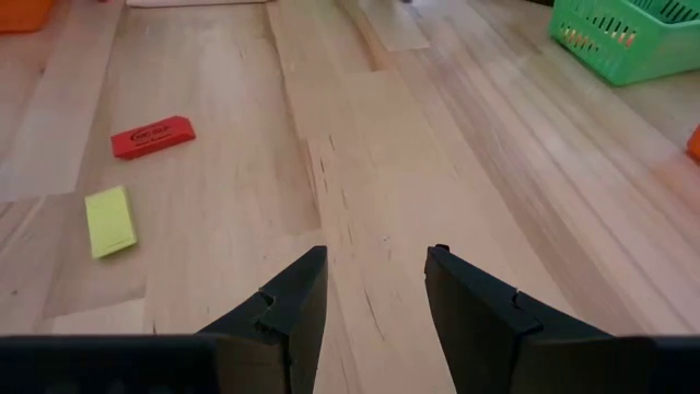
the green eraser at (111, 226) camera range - 19.0 centimetres
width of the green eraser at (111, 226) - 2.2 centimetres
